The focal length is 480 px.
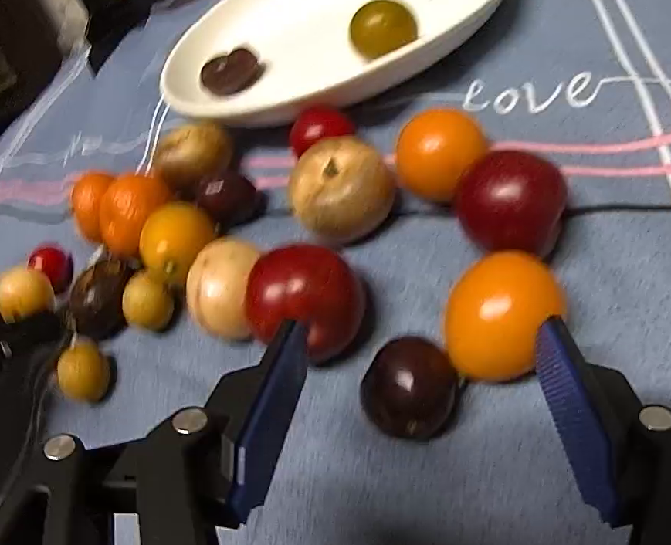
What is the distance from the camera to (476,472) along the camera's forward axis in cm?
12.7

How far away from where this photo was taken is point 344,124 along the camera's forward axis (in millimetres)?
210

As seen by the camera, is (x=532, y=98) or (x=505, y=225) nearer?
(x=505, y=225)

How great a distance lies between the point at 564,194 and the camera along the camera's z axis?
0.445ft

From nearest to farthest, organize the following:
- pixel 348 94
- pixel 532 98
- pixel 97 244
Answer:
pixel 532 98, pixel 348 94, pixel 97 244

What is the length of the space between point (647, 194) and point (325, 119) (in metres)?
0.14

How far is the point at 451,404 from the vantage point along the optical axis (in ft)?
0.42

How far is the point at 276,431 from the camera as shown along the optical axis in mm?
95

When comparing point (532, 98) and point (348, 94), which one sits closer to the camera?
point (532, 98)

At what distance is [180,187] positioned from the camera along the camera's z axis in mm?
237

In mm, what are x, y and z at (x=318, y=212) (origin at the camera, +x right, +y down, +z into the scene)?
(-7, -23, 180)

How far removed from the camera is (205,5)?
46.7 centimetres

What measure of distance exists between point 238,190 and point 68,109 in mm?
385

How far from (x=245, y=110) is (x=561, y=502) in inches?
8.22

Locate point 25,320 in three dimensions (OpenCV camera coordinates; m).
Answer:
(-0.168, 0.031, 0.215)

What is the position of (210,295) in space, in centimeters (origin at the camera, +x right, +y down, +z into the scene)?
(-4.8, 0.9, 17.7)

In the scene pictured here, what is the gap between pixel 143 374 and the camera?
0.672ft

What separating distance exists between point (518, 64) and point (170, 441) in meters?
0.22

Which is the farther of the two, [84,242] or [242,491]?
[84,242]

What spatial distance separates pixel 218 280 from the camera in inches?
6.98

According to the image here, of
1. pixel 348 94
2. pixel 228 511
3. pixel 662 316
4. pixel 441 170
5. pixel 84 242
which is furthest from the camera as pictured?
pixel 84 242

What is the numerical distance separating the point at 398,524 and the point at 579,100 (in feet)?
0.59

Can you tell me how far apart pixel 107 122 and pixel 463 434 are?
0.39 m
